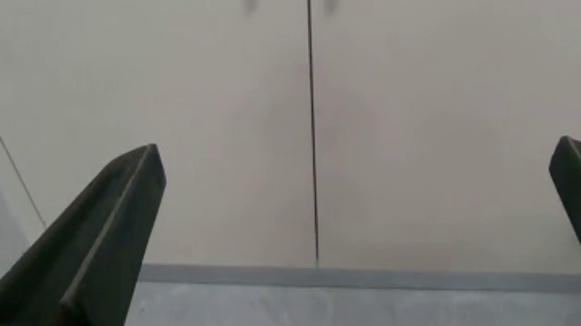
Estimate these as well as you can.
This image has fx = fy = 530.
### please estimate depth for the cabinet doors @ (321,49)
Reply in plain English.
0.564 m.

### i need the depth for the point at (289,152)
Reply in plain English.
Roughly 0.655 m from the viewpoint.

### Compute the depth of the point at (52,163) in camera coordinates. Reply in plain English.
Roughly 0.700 m from the viewpoint.

